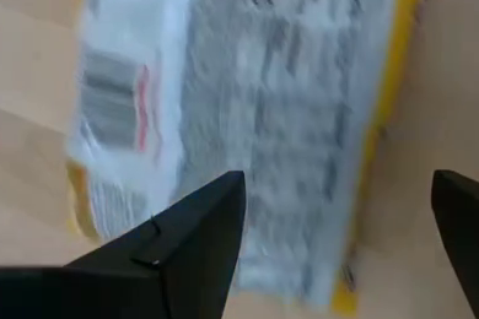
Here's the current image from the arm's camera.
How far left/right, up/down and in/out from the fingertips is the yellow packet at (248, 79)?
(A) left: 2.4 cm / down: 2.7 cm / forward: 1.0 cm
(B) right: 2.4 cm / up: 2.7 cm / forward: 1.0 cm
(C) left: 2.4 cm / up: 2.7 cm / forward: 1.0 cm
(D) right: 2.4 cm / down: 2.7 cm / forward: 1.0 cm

C

